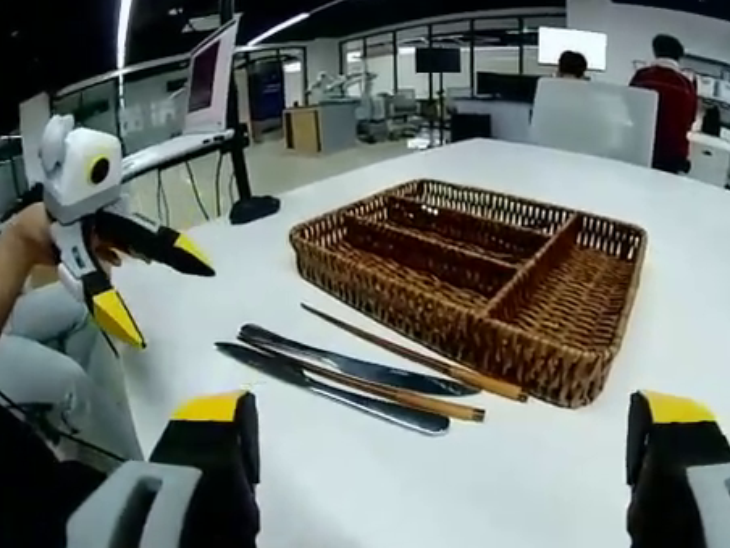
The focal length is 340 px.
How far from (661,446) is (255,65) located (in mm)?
6617

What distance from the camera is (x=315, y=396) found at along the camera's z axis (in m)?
0.244

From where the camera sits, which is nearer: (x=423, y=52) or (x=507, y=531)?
(x=507, y=531)

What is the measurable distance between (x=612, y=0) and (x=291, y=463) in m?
5.417

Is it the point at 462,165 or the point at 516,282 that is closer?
the point at 516,282

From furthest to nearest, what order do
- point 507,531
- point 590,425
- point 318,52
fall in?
point 318,52 → point 590,425 → point 507,531

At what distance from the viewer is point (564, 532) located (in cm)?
12.0

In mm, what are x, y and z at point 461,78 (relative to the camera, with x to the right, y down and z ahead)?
(1399, -3088, 4614)

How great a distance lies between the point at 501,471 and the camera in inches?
6.56

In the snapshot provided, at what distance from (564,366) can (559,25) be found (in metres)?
5.503

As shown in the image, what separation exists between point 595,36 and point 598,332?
10.381 ft

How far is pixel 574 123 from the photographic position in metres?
0.910

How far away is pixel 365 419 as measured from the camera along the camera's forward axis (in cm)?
22.0

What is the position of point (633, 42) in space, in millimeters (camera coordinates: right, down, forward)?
(3257, -2988, 2581)

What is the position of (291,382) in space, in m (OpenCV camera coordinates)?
(-0.061, 0.085, 0.259)

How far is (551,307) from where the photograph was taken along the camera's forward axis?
0.943ft

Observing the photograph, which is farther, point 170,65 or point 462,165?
point 170,65

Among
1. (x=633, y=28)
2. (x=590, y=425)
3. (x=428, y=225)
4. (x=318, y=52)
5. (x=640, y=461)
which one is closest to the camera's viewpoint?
(x=640, y=461)

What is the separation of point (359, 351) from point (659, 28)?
5.093 metres

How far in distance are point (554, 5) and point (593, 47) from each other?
8.199 feet

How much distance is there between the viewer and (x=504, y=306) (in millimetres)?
257

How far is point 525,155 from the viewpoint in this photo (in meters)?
0.895

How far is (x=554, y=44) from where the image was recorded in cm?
214.6
